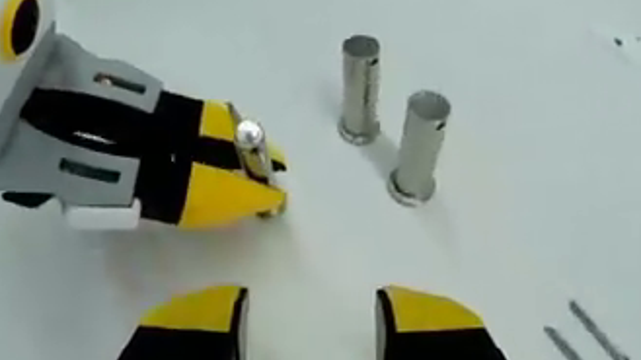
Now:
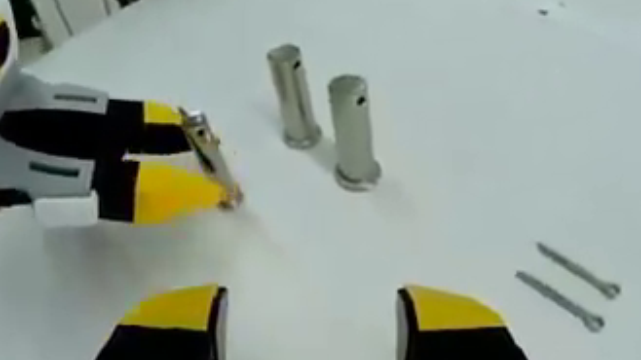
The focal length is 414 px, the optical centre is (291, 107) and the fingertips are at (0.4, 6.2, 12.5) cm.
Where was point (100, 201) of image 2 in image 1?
[142, 207]
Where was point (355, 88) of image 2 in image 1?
[439, 113]
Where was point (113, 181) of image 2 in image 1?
[159, 177]
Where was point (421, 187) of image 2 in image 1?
[470, 212]
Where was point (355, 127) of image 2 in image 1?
[425, 147]
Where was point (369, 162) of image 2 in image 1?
[427, 179]
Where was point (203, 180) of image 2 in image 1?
[256, 187]
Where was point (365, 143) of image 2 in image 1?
[430, 161]
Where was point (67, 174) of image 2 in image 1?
[105, 177]
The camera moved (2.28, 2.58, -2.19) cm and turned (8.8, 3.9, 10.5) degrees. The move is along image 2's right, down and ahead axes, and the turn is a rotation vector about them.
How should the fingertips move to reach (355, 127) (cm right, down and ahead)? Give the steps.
Same point in image 1: (425, 147)
Lens distortion: small
With the camera's turn undone = (425, 147) rotated by (-8.8, -3.9, -10.5) degrees = (408, 188)
Parallax in y = 188 - 127 = 61 px
Pixels from centre = 188 - 107 = 81 px
Depth = (focal length · move down - pixels from centre · move ahead) / parallax = (414 · 2.58 - 81 · (-2.19)) / 61 = (1068.12 - (-177.39)) / 61 = 1245.51 / 61 = 20.4 cm
Right of the camera = (x - centre x) · depth / focal length = (355 - 291) · 20.4 / 414 = 3.2 cm
Down from the camera = (y - centre y) · depth / focal length = (127 - 107) · 20.4 / 414 = 1.0 cm
From the fingertips = (right, down, depth) - fingertips = (3.2, 1.0, 20.4) - (0.4, 6.2, 12.5) = (2.8, -5.2, 7.9) cm
Would the fingertips close on that exact spot? no
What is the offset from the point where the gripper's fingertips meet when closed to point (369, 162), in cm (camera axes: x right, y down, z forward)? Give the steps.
Same point in image 1: (427, 179)
Lens distortion: small
With the camera's turn undone = (427, 179) rotated by (-8.8, -3.9, -10.5) degrees = (417, 220)
Parallax in y = 220 - 162 = 58 px
Pixels from centre = 220 - 107 = 113 px
Depth = (focal length · move down - pixels from centre · move ahead) / parallax = (414 · 2.58 - 113 · (-2.19)) / 58 = (1068.12 - (-247.47)) / 58 = 1315.59 / 58 = 22.7 cm
Right of the camera = (x - centre x) · depth / focal length = (369 - 291) · 22.7 / 414 = 4.3 cm
Down from the camera = (y - centre y) · depth / focal length = (162 - 107) · 22.7 / 414 = 3.0 cm
From the fingertips = (right, down, depth) - fingertips = (4.3, 3.0, 22.7) - (0.4, 6.2, 12.5) = (3.9, -3.2, 10.2) cm
Would the fingertips close on that exact spot? no
